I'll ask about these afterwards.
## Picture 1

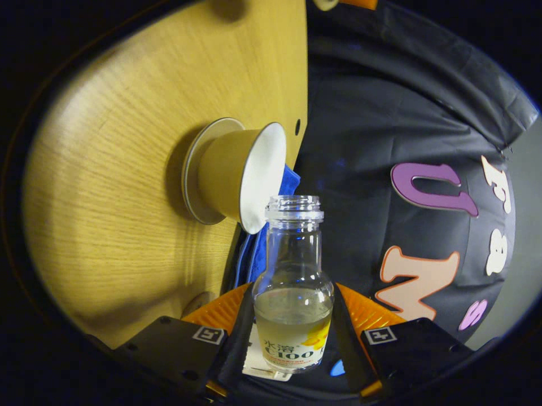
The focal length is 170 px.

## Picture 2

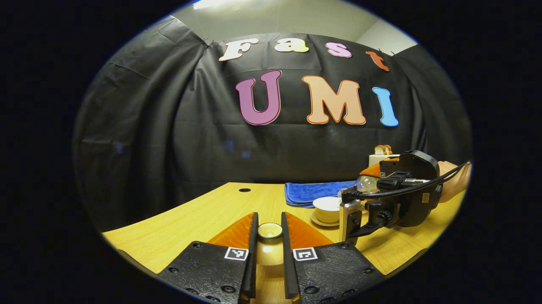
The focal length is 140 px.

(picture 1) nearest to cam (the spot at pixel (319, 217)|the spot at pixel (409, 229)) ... The spot at pixel (319, 217)
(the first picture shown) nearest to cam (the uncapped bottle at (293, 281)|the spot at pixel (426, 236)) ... The uncapped bottle at (293, 281)
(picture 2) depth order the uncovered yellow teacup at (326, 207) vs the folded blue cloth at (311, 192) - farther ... The folded blue cloth
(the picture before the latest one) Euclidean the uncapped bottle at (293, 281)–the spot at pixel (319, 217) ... 5.2 cm
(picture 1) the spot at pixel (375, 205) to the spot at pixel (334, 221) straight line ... 15.6 cm
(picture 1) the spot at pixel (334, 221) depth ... 52.6 cm
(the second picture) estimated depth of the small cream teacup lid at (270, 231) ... 11.4 cm
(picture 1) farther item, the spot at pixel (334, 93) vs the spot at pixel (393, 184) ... The spot at pixel (334, 93)
